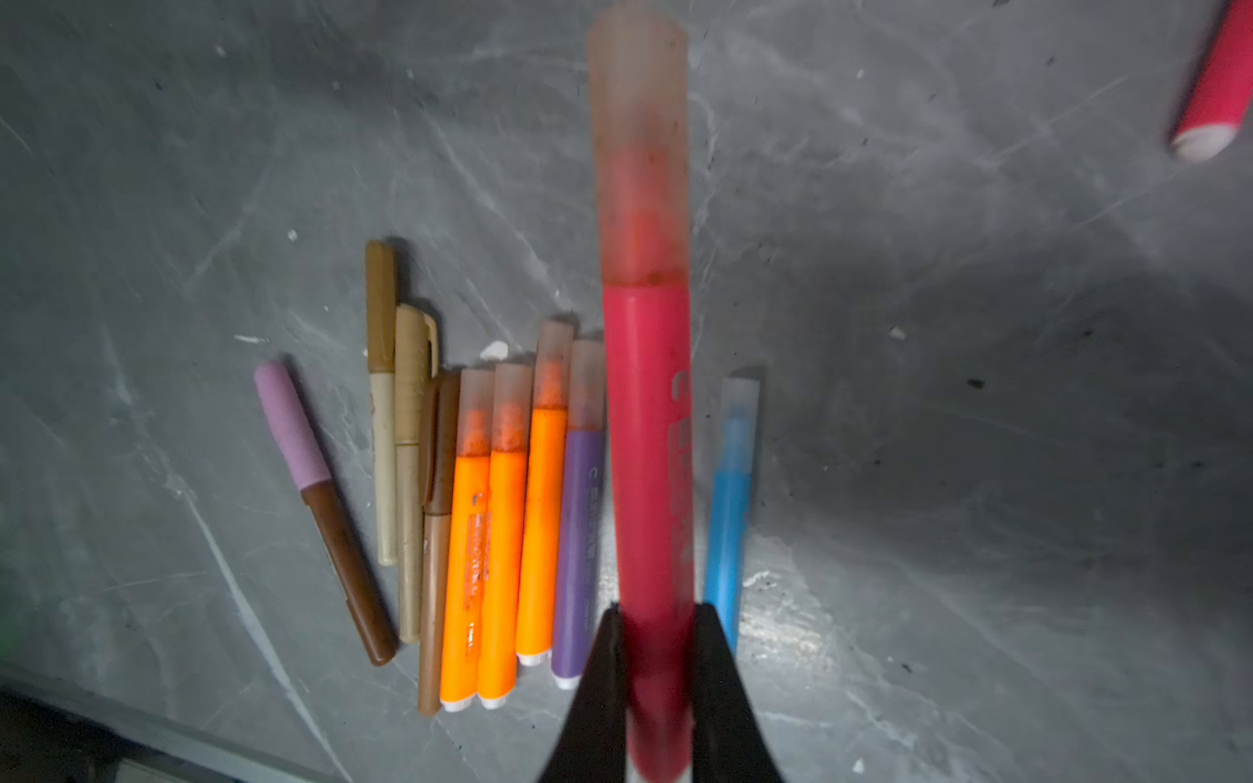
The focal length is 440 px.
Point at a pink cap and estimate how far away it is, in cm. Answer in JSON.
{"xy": [288, 419], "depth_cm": 19.8}
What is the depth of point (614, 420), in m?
0.077
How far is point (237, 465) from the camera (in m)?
0.210
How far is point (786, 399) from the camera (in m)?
0.188
